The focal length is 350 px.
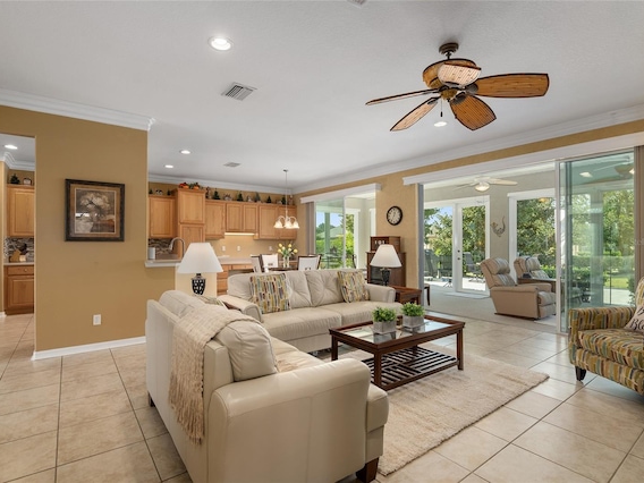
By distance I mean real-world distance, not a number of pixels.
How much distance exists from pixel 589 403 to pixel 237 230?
731 centimetres

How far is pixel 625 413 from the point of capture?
2.72 m

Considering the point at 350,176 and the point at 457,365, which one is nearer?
the point at 457,365

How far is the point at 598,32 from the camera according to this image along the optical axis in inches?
106

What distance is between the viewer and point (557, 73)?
10.9 feet

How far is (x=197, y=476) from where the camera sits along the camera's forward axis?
5.47 ft

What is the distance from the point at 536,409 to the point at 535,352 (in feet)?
5.30

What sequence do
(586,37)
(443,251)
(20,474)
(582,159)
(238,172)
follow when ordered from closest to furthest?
1. (20,474)
2. (586,37)
3. (582,159)
4. (238,172)
5. (443,251)

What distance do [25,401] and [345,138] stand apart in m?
4.64

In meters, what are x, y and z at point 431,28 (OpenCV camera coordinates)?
(0.79, -1.54, 2.61)

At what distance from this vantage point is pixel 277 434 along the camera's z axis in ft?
5.18

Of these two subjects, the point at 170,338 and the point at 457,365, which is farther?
the point at 457,365

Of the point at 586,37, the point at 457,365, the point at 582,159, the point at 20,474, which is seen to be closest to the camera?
the point at 20,474

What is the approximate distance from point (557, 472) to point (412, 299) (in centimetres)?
307

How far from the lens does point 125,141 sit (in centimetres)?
421

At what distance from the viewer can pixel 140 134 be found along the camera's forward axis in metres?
4.30

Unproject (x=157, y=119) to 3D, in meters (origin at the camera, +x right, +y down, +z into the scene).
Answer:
(-2.06, -1.52, 4.34)

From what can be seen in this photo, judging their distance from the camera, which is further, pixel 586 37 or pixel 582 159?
pixel 582 159

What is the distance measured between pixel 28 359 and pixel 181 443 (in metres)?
3.00

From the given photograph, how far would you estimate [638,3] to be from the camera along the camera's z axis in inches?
94.2

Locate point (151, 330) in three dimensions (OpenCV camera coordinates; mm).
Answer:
(-1267, 659, 2575)

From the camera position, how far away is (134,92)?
353 cm

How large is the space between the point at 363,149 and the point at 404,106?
184cm
